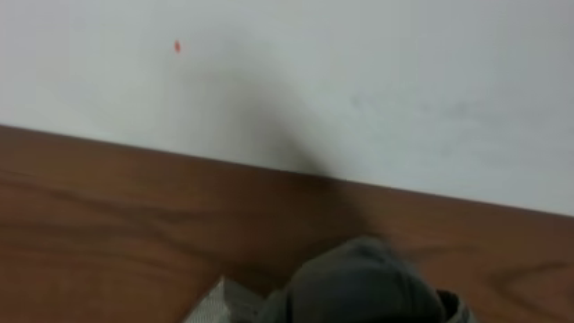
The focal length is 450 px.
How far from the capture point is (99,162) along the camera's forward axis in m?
0.545

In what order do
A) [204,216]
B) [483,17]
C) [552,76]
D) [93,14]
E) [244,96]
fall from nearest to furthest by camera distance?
[483,17] → [552,76] → [93,14] → [244,96] → [204,216]

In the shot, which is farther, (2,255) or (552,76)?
(2,255)

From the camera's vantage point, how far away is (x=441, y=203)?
543 mm

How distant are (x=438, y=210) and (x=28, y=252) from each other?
0.455 metres

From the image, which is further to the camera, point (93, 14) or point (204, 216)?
point (204, 216)

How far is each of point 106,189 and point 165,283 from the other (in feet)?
0.457

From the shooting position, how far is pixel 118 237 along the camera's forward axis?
490 mm

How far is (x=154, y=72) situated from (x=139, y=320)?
0.802 feet

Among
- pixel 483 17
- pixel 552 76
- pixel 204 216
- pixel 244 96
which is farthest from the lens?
pixel 204 216

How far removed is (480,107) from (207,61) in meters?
0.270

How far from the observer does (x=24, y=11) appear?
426 millimetres

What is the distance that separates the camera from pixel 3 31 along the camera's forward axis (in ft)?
1.473

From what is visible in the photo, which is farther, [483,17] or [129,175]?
[129,175]

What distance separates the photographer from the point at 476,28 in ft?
1.196

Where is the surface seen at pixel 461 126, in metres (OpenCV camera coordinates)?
(0.179, -0.036, 0.454)

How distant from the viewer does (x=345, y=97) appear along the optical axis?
17.63 inches

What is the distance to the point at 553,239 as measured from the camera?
0.524 m

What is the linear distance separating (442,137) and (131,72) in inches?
13.06

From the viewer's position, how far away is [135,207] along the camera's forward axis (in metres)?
0.513

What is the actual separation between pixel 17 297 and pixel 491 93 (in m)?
0.495

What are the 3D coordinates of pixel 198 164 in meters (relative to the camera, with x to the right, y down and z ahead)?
(-0.107, 0.003, 0.555)

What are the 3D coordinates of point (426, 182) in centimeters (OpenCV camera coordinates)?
(16.8, 2.5, 53.6)
